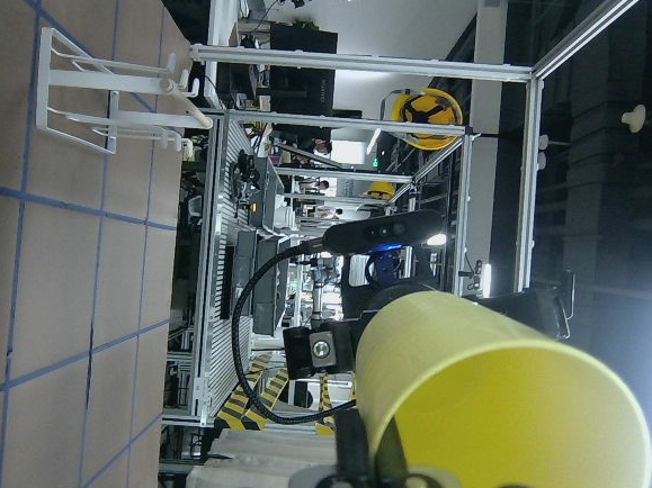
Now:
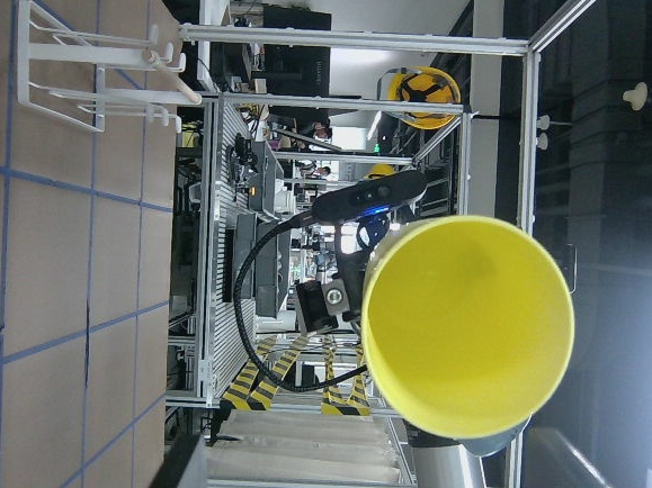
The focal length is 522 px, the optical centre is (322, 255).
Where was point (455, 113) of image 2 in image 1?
[457, 134]
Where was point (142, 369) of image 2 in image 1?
[142, 388]
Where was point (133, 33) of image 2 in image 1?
[147, 56]
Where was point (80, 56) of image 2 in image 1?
[98, 83]
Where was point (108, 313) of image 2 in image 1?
[111, 333]
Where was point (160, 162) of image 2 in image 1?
[167, 181]
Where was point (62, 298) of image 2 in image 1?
[69, 320]
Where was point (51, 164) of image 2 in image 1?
[63, 187]
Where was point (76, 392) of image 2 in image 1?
[78, 414]
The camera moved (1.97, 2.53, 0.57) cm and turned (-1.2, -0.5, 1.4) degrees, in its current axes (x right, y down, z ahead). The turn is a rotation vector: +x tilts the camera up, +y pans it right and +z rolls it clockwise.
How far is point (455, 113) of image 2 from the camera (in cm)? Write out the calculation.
Match in image 1: (457, 134)
Lens distortion: small
Without the rotation = (457, 134) rotated by (1.2, 0.5, -1.4) degrees = (459, 119)
Disparity in y = 119 − 113 = 6 px, too small to triangulate
Estimated depth ≈ 205.3 cm
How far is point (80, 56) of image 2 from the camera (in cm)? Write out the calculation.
Match in image 1: (98, 83)
Lens distortion: small
Without the rotation = (98, 83) rotated by (1.2, 0.5, -1.4) degrees = (98, 77)
Disparity in y = 77 − 56 = 21 px
Pixels from centre = 77 − 255 = -178 px
Depth = (focal length × move down − pixels from centre × move ahead) ÷ disparity = (522 × 2.53 − (-178) × 0.57) ÷ 21 = (1320.66 − (-101.46)) ÷ 21 = 1422.12 ÷ 21 = 67.7 cm
